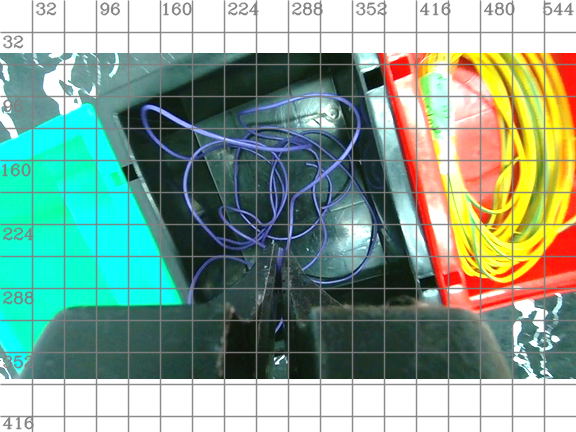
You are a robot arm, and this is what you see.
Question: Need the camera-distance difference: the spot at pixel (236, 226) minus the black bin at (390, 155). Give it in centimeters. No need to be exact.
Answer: 10

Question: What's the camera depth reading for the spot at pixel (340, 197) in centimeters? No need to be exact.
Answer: 20

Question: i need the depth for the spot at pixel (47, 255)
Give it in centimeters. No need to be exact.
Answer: 20

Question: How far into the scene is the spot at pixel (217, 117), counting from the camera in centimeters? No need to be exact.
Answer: 20

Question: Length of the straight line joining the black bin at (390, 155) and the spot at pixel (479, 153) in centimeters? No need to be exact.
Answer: 10

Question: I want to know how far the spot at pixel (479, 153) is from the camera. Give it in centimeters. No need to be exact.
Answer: 18

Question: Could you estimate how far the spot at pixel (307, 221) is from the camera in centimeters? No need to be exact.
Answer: 21

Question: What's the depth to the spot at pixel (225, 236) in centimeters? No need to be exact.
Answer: 20

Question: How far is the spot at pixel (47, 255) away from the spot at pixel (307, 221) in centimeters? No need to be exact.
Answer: 18

